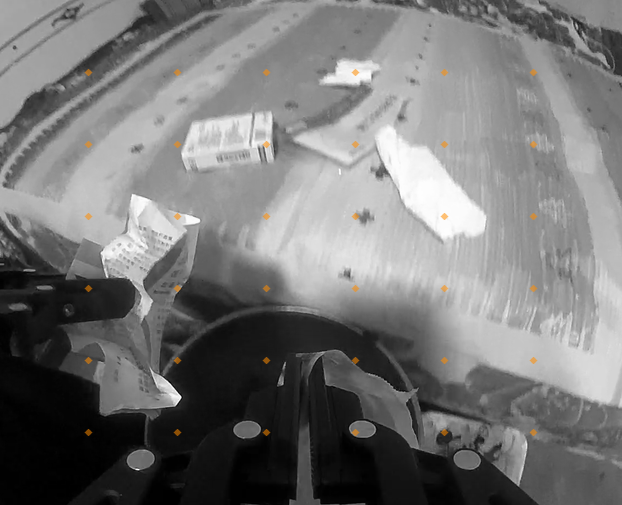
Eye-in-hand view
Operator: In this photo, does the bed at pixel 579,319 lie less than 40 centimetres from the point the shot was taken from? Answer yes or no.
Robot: yes
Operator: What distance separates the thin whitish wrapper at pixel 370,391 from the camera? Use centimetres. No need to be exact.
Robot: roughly 13 centimetres
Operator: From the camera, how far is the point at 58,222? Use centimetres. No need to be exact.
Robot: roughly 39 centimetres
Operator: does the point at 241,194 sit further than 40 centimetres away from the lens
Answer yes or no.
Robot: no
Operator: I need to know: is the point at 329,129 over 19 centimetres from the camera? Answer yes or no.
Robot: yes
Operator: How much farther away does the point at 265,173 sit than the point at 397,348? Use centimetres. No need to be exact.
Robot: roughly 5 centimetres
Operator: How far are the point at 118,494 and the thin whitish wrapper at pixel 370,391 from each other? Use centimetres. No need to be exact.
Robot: roughly 11 centimetres
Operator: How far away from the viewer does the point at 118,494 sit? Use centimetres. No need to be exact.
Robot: roughly 5 centimetres
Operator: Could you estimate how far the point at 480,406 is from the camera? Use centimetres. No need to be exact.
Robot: roughly 29 centimetres
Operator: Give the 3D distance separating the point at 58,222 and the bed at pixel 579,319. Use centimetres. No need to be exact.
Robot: roughly 63 centimetres
